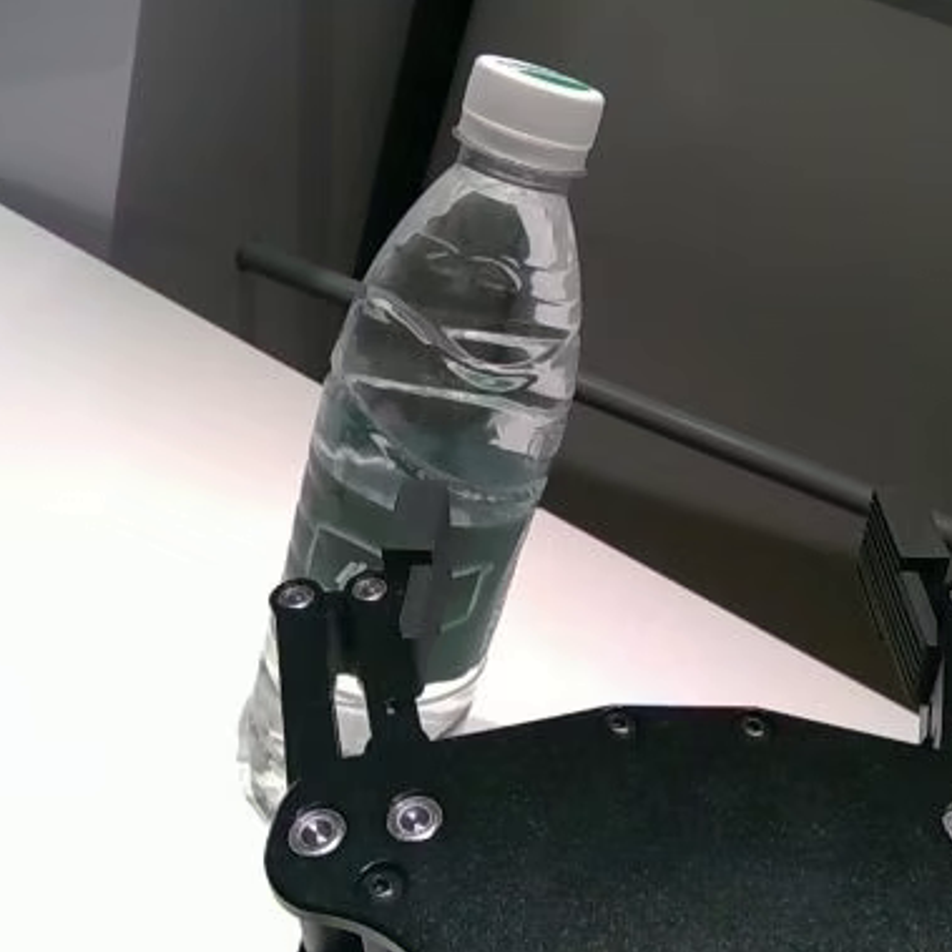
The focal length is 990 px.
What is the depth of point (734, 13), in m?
0.79
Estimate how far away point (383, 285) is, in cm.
22.3
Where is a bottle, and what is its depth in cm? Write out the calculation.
Location: (443, 458)
Edges: (334, 349), (562, 426)
Size in pixels = √((562 − 334)² + (426 − 349)²) = 241 px
Real size ≈ 5.6 cm
Distance from the camera = focal length × real size ÷ size in pixels = 990 × 5.6 ÷ 241 = 23.0 cm
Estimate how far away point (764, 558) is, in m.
0.92
